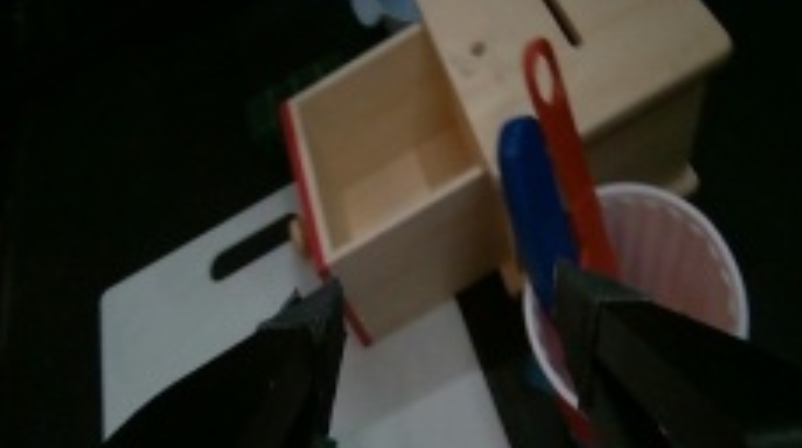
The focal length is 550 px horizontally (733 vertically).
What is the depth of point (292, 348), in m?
0.10
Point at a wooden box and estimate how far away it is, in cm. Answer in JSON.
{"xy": [393, 155], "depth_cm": 46.6}
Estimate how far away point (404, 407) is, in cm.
38.7
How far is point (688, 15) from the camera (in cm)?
33.3
